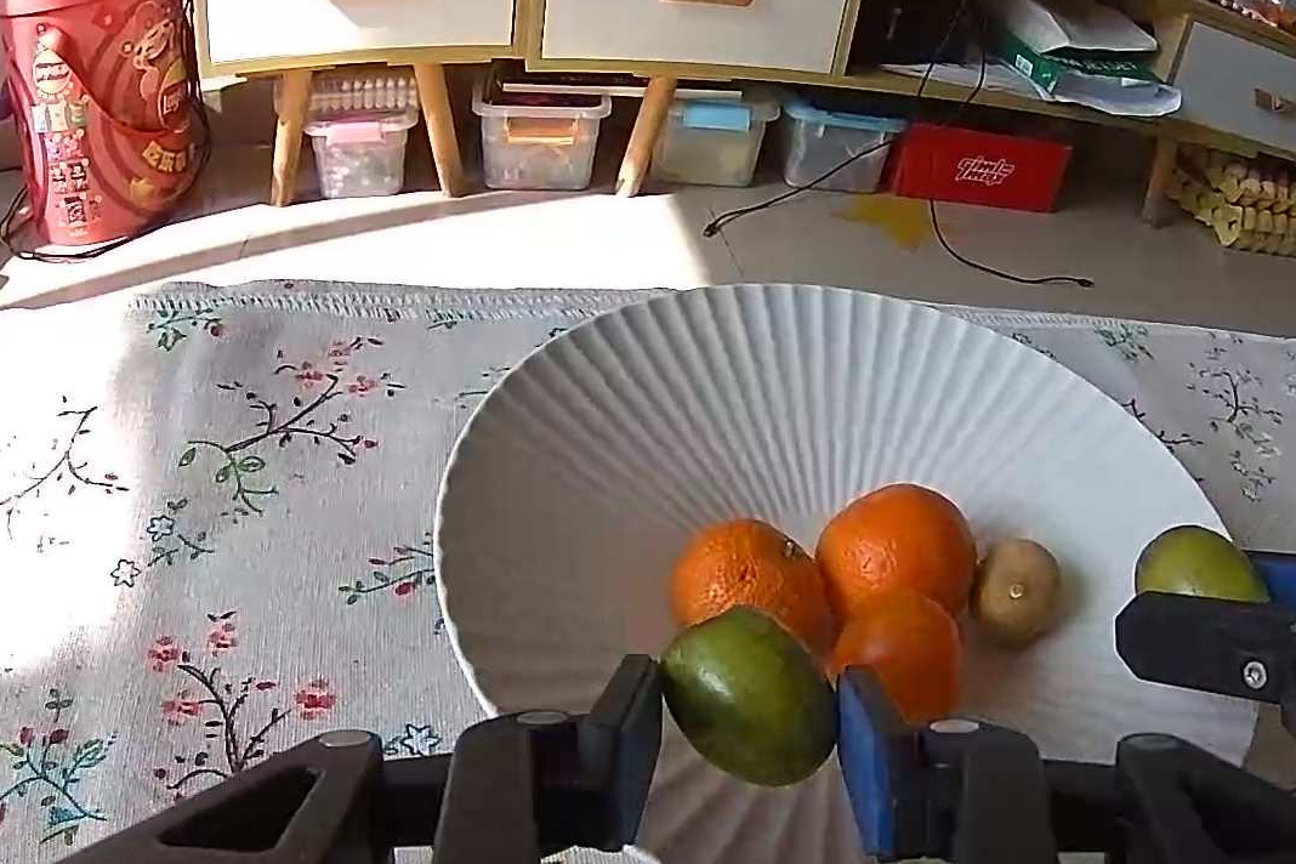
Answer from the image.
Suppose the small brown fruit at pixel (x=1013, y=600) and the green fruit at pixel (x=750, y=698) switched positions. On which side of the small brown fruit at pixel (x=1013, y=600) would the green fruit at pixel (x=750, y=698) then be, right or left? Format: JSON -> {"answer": "right"}
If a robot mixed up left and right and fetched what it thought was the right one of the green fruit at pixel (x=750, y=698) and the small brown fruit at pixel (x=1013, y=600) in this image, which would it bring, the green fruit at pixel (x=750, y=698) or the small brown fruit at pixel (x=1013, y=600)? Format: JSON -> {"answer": "the green fruit"}
